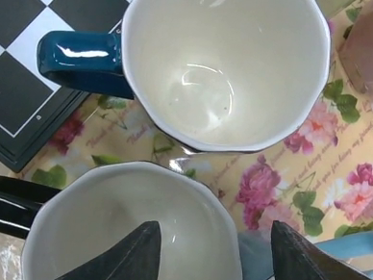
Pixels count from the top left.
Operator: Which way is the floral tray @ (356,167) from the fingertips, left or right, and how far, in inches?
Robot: right: 4.1
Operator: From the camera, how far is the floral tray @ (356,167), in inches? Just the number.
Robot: 11.3
